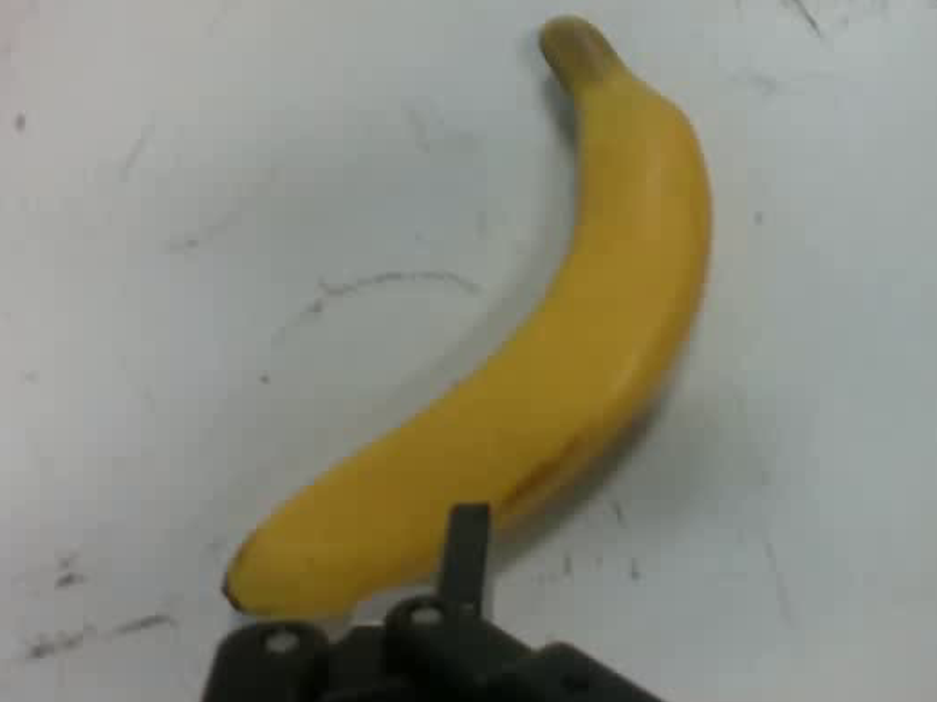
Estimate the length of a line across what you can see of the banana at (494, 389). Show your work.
Actual size: about 15.2 cm
Endpoints: (377, 590), (664, 99)
Apparent size = sqrt((664 - 377)^2 + (590 - 99)^2) = 569 px
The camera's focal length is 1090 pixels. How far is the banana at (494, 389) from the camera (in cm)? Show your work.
Depth = focal length * actual size / apparent size = 1090 * 15.2 / 569 = 29.1 cm
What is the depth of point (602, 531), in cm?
31.4
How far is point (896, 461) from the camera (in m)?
0.306
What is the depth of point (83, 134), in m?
0.358
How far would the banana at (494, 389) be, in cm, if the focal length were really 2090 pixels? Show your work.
Depth = focal length * actual size / apparent size = 2090 * 15.2 / 569 = 55.8 cm
